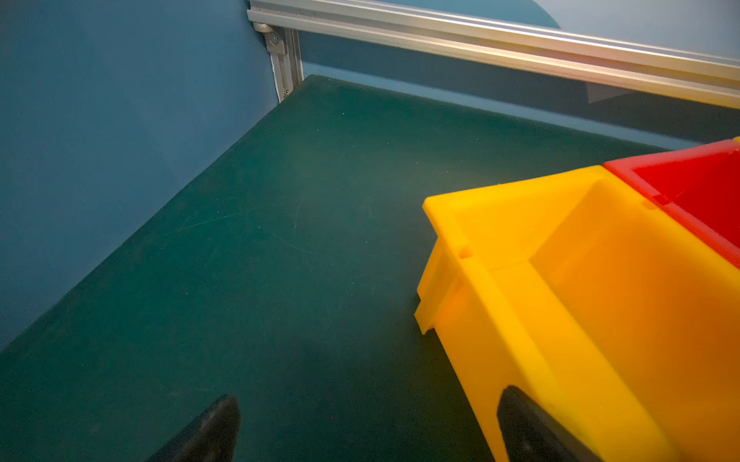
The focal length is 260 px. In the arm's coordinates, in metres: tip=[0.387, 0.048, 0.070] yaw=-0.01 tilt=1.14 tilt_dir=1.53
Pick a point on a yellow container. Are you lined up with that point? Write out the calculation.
Yellow container: pixel (582, 303)
Where the gripper would land if lowered vertically: (357, 416)
Offset right in the picture ≈ 0.147 m
Offset up in the picture ≈ 0.057 m
Picture right, in the arm's axes = (cos(yaw), sin(yaw)) = (cos(-0.01), sin(-0.01)) = (1.000, -0.010)
Picture up, in the arm's axes = (-sin(yaw), cos(yaw)) = (0.010, 1.000)
Move = offset right * picture right + offset up * picture up = 0.147 * (1.000, -0.010) + 0.057 * (0.010, 1.000) = (0.148, 0.056) m
Target = tip + move = (0.387, 0.048) + (0.148, 0.056) = (0.535, 0.104) m
Length of the move = sqrt(0.148^2 + 0.056^2) = 0.158 m
Lined up (within 0.02 m)? 0.158 >= 0.02, so no
